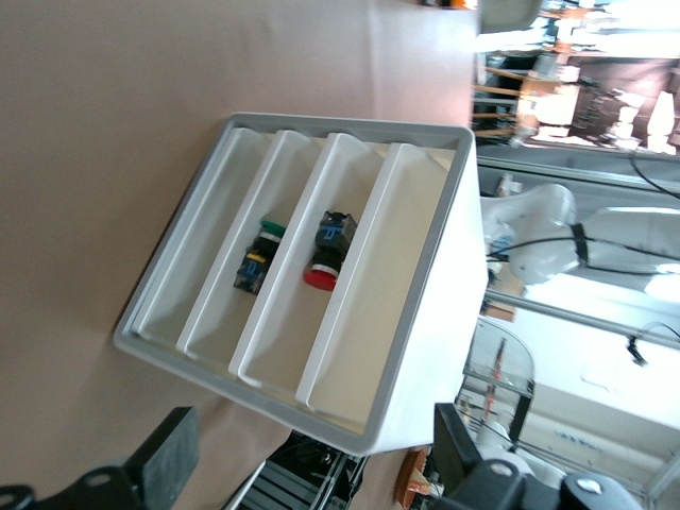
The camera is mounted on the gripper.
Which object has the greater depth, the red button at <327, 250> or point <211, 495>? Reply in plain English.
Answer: Point <211, 495>, by depth.
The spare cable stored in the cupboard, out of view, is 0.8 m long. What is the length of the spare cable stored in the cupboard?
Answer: The spare cable is 0.8 m long.
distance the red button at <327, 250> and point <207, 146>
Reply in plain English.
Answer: Straight line: 0.190 m.
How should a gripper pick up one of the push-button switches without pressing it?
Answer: Grip it gently by the sides of its dark body and avoid pushing on the coloured cap.
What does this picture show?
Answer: A divided container holding two push-button switches sits on a plain brownish surface, with black gripper fingers at the bottom edge and a white robot arm in the background.
